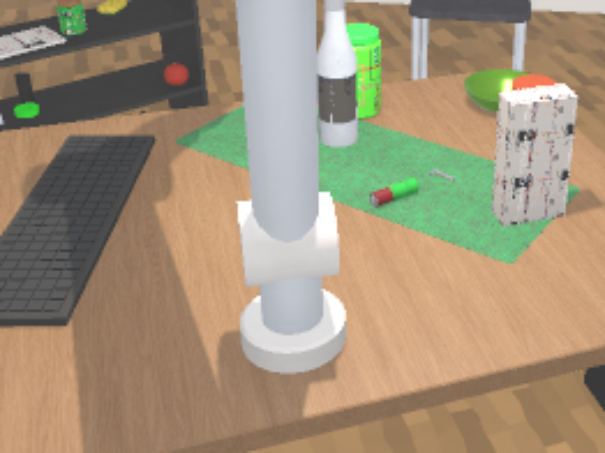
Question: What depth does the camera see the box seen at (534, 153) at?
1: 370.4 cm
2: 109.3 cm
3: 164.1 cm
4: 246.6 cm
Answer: 2

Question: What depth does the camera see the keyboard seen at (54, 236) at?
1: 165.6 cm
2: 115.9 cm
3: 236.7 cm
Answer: 2

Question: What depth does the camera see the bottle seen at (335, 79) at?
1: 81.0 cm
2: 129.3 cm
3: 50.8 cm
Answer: 2

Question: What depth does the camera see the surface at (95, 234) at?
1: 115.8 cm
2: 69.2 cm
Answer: 1

